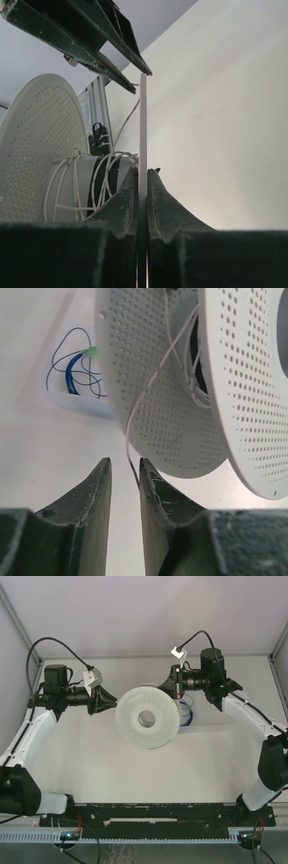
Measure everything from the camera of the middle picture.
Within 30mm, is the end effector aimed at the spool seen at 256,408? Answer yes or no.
no

